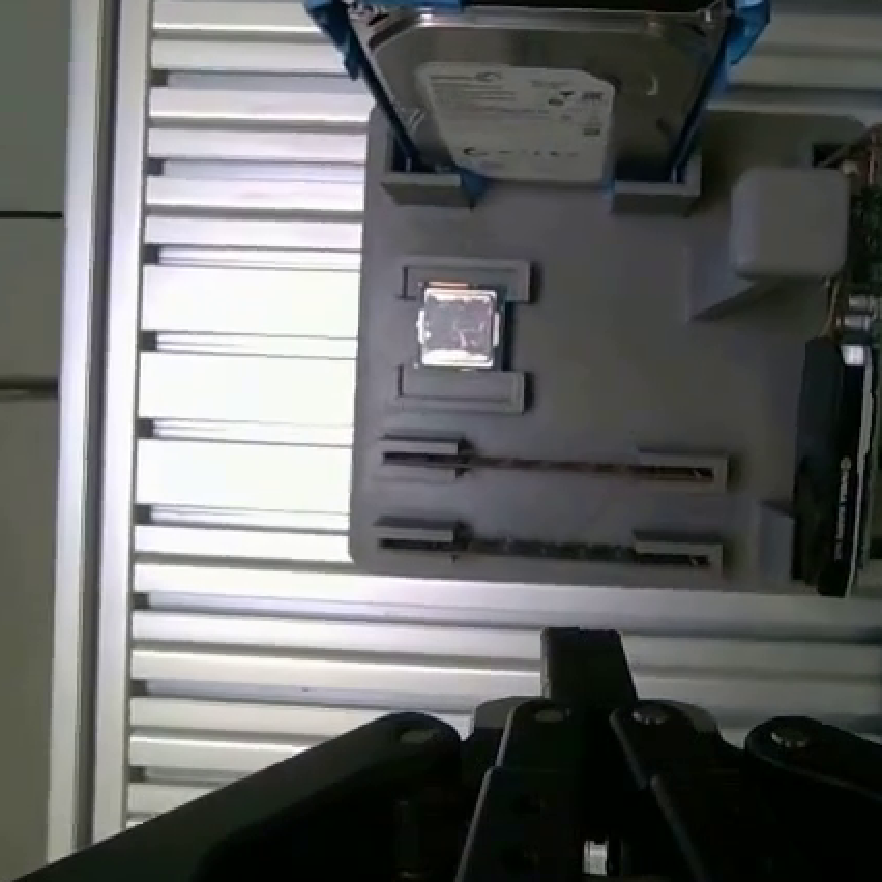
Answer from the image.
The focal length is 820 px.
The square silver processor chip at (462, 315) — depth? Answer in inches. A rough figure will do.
about 13 in
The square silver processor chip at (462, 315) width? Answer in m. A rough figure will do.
about 0.03 m
